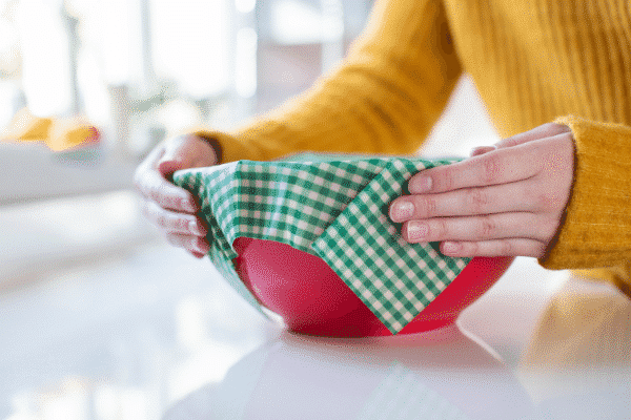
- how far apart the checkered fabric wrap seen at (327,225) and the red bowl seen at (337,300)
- about 3.2 inches
